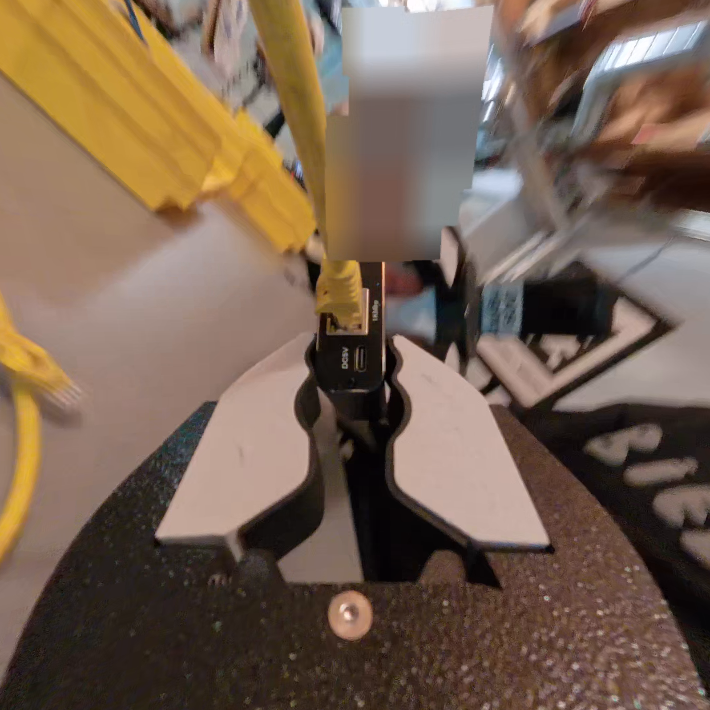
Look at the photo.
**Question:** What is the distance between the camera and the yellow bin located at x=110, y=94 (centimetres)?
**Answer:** Estimated at 31.1 cm.

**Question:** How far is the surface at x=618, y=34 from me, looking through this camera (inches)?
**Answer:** Somewhere near 102.3 in.

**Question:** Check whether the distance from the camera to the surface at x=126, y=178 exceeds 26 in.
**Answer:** no

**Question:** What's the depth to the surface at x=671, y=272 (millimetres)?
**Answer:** The depth is 2879 mm.

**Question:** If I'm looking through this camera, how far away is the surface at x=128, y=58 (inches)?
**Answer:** It's 11.8 in away.

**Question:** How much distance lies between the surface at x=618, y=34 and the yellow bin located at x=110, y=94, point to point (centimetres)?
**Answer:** 363.7 cm or so.

